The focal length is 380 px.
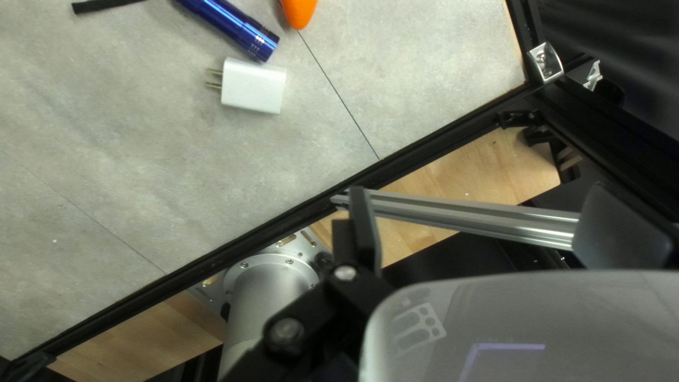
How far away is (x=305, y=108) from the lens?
366 mm

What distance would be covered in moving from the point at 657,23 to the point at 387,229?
1.055ft

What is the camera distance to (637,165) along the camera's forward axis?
252 mm

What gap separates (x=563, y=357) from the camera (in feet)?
0.215

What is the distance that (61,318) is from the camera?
1.666 ft

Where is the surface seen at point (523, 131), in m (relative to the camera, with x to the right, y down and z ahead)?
(0.194, -0.065, 0.395)

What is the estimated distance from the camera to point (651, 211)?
4.87 inches

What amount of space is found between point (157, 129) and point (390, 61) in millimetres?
231

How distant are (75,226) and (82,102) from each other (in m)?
0.155

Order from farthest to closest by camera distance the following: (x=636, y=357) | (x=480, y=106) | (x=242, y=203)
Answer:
(x=242, y=203), (x=480, y=106), (x=636, y=357)

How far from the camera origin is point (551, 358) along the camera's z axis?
0.065 metres

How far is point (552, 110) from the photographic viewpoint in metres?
0.330

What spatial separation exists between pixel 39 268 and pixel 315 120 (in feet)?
1.257

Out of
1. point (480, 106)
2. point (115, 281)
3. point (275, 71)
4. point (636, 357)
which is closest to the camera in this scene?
point (636, 357)

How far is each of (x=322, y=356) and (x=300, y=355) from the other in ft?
0.037

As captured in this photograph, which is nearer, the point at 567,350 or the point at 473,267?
the point at 567,350

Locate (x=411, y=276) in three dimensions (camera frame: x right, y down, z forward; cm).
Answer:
(10.7, 12.0, 55.4)

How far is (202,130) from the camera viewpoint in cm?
37.1

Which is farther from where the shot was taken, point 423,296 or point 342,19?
point 342,19

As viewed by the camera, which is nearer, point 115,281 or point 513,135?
point 513,135

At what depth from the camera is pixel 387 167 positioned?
0.396 m

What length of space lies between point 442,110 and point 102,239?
1.322ft

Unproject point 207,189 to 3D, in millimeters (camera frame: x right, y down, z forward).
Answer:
(-140, -4, 410)
